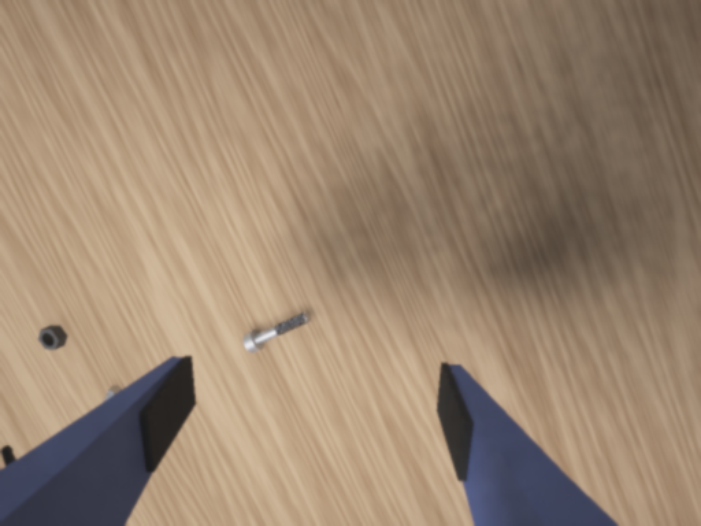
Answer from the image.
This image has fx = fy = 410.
Measured from the camera, point <190, 474> is 256mm away.
The bolt at <267, 334> is at a depth of 214mm.
Seen from the camera, the nut at <52, 337> lies at a depth of 253mm.
